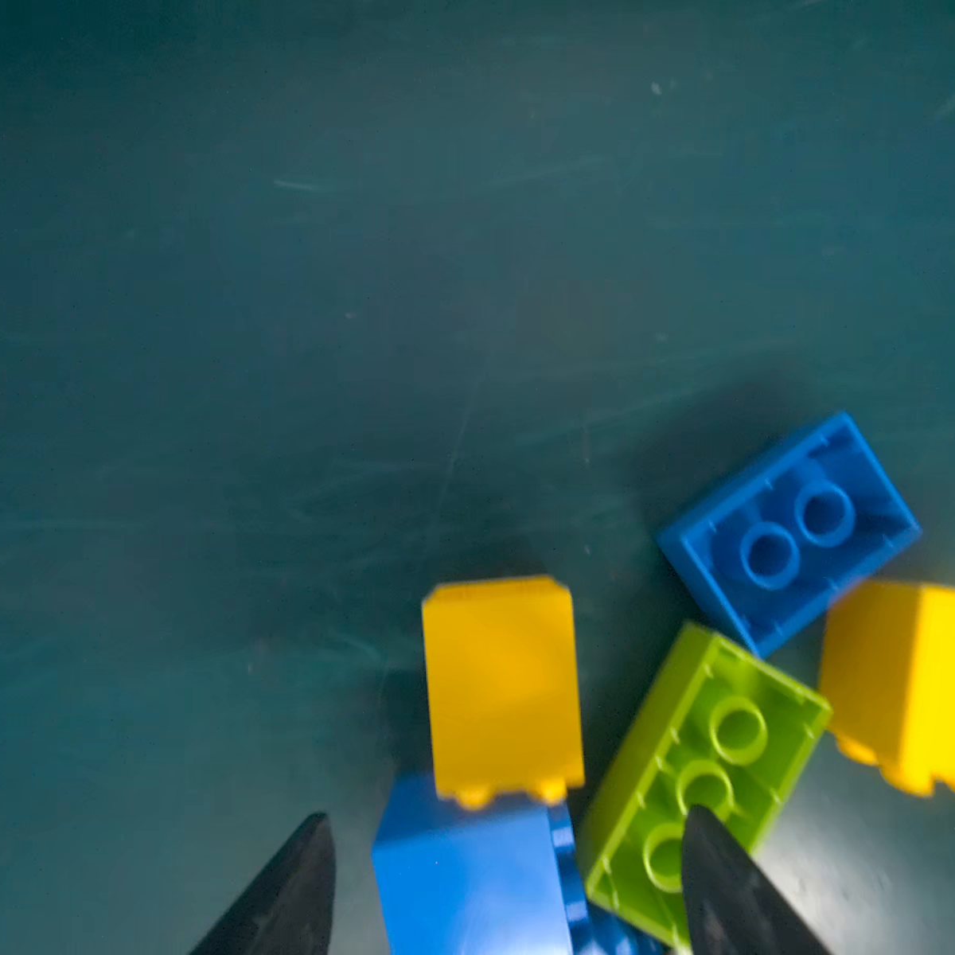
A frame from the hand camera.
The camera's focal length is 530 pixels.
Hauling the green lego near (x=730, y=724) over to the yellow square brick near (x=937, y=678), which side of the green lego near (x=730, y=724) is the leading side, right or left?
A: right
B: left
A: right
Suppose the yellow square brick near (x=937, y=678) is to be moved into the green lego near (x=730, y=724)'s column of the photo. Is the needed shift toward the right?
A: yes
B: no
B: no
